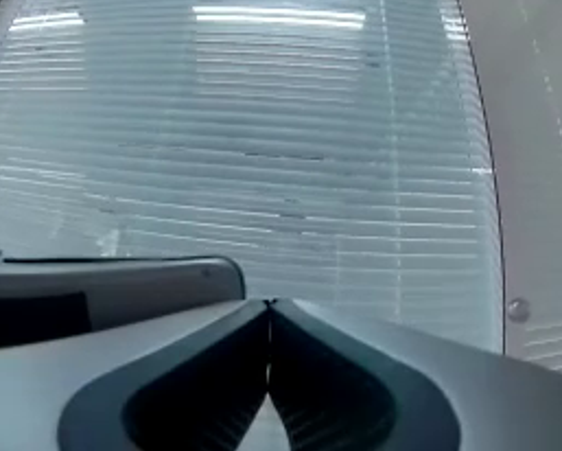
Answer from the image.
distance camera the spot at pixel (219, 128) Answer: It's 495 millimetres away.
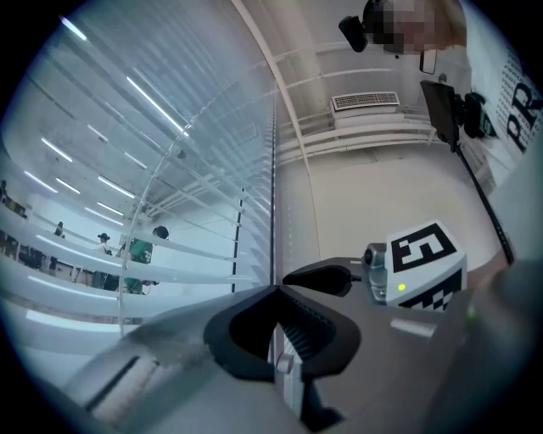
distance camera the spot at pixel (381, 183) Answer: It's 1483 millimetres away.
